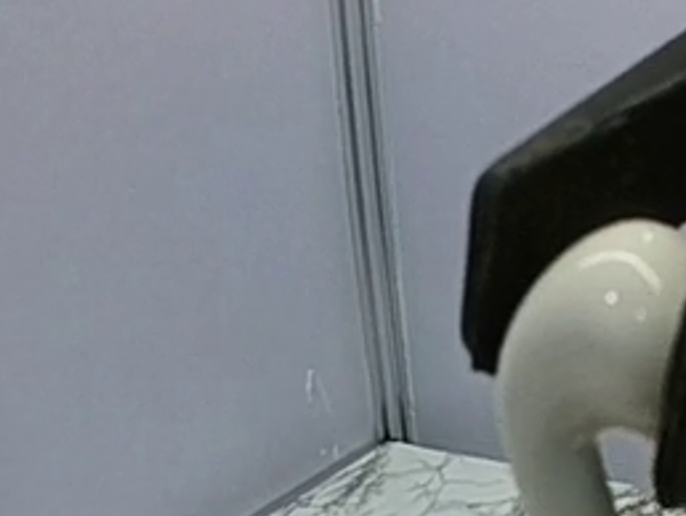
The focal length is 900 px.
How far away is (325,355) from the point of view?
0.93 metres

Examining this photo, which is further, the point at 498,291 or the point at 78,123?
the point at 78,123

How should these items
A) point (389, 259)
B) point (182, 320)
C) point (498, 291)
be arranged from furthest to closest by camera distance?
point (389, 259)
point (182, 320)
point (498, 291)

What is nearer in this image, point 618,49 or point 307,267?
point 618,49

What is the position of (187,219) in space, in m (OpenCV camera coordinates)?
(-0.137, -0.035, 0.788)

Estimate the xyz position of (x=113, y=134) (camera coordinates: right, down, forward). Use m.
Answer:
(-0.190, -0.104, 0.727)

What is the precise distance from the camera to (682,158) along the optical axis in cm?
6.6

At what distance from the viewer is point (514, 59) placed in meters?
0.83

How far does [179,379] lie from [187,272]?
0.09 meters

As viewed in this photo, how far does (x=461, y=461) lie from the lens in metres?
0.87

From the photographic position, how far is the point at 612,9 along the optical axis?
75.3 cm

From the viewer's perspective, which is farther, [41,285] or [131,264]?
[131,264]

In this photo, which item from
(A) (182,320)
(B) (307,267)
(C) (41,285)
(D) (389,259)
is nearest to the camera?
(C) (41,285)

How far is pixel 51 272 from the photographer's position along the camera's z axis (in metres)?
0.69

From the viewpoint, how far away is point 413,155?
93.0cm

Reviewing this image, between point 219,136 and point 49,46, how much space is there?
0.19 metres

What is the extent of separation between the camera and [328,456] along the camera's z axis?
36.48 inches

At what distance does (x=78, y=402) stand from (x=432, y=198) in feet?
1.37

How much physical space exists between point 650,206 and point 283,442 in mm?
846

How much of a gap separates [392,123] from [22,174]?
16.17 inches

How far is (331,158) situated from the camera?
3.053 ft

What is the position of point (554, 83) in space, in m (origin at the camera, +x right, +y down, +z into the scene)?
(0.191, -0.164, 0.808)

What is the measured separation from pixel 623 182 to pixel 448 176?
850 mm
